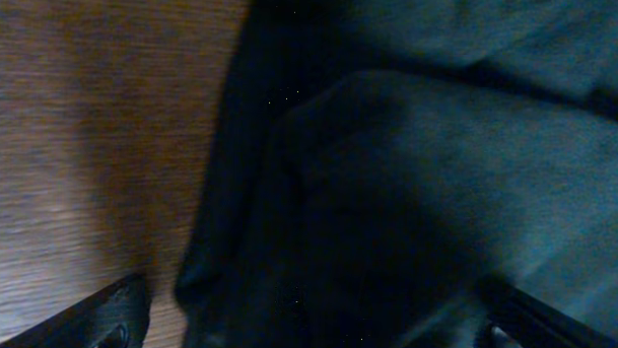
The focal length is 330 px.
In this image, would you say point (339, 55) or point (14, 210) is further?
point (339, 55)

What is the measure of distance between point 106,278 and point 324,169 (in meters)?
0.072

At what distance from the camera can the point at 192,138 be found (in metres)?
0.096

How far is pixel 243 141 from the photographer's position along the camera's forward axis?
10.2cm

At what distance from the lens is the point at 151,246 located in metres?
0.097

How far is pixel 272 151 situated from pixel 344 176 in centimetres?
2.4

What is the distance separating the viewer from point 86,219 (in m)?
0.089

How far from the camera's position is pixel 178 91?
0.092 metres

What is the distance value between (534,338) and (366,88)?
7.6 centimetres

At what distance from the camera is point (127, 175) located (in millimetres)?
91

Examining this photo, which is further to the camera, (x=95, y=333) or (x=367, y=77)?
(x=367, y=77)

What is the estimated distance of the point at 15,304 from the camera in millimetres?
87

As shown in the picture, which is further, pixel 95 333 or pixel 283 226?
pixel 283 226

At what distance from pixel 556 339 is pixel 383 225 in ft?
0.171

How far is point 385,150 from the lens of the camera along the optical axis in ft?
0.342

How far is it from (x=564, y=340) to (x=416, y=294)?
49 millimetres

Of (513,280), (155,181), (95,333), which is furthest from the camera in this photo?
(513,280)

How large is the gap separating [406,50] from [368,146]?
3.6cm

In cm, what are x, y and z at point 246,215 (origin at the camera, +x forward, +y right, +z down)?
(10.6, -2.0, 1.3)

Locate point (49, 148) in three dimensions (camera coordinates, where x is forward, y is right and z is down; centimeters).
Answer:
(8.3, -6.6, -0.6)

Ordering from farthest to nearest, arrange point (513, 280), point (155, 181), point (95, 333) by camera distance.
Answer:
1. point (513, 280)
2. point (155, 181)
3. point (95, 333)

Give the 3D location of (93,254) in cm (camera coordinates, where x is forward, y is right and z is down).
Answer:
(9.2, -6.0, 2.3)

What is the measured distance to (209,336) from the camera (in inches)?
4.23
